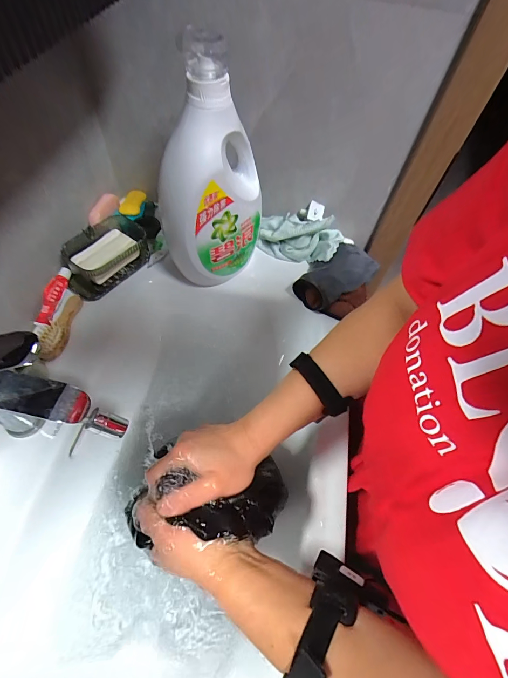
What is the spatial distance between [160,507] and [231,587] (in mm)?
94

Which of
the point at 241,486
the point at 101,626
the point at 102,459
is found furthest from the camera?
the point at 102,459

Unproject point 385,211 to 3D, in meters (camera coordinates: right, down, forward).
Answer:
(0.249, -0.241, 0.615)

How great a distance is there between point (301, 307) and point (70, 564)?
52.7 centimetres

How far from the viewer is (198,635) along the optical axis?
422mm

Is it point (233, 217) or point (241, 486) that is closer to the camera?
point (241, 486)

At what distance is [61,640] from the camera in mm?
396

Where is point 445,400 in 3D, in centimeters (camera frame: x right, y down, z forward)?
(11.4, 3.7, 19.4)

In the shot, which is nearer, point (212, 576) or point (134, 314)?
point (212, 576)

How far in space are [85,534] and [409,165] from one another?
762 millimetres

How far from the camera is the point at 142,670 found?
38.8 cm

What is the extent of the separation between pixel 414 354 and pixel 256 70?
19.09 inches

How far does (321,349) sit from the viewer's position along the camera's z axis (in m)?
0.36

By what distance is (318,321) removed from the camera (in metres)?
0.59

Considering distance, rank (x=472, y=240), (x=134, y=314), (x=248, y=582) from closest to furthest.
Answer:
(x=472, y=240) → (x=248, y=582) → (x=134, y=314)

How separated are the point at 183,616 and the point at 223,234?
538 millimetres

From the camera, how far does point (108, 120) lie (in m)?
0.59

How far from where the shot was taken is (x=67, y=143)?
54.7cm

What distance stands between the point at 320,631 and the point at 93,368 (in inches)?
18.01

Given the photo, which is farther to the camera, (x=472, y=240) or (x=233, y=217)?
(x=233, y=217)

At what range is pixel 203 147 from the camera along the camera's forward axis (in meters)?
0.45

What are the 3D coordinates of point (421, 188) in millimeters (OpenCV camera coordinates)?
(291, -262, 566)

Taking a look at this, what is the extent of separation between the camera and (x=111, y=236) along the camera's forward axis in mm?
593
